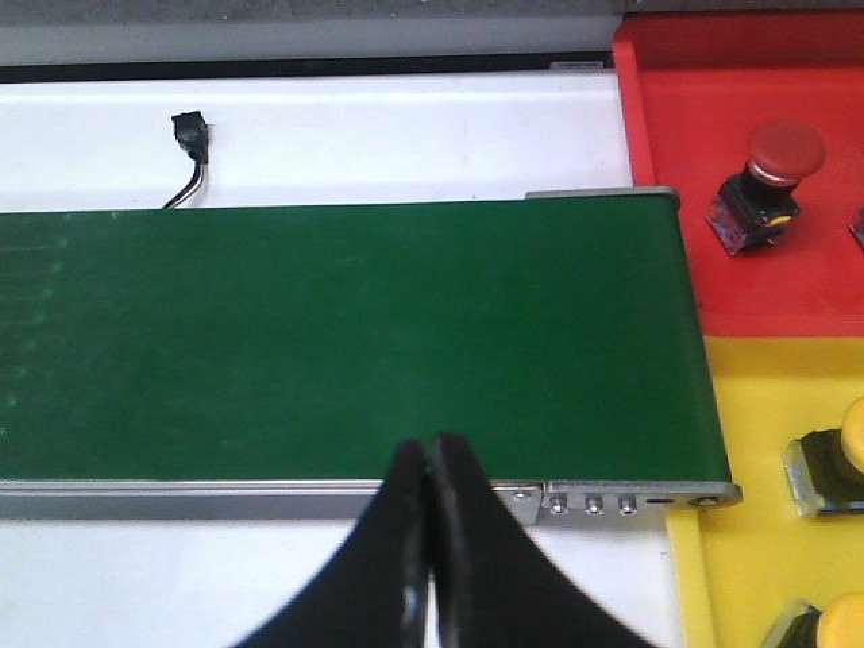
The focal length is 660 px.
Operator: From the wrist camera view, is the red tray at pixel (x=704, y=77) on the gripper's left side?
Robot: no
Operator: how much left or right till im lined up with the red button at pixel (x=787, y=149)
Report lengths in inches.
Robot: right 7.0 inches
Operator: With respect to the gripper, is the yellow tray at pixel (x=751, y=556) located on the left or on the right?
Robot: right
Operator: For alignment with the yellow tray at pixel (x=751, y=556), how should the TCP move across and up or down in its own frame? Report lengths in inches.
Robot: right 5.9 inches; down 5.9 inches
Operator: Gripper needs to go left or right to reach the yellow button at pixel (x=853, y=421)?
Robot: right
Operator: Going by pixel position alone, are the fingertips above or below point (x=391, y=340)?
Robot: below
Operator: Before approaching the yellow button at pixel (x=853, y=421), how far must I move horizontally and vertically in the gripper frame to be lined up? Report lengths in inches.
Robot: right 6.7 inches; down 2.7 inches
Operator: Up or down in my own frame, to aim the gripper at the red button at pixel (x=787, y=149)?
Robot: up
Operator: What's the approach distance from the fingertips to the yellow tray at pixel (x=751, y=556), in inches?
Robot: 6.3 inches
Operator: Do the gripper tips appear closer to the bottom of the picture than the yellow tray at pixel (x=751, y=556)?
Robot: no
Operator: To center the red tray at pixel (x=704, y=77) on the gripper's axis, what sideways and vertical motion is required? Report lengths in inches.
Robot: right 7.4 inches; up 2.3 inches
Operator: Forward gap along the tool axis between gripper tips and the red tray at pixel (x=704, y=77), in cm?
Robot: 40.2 centimeters
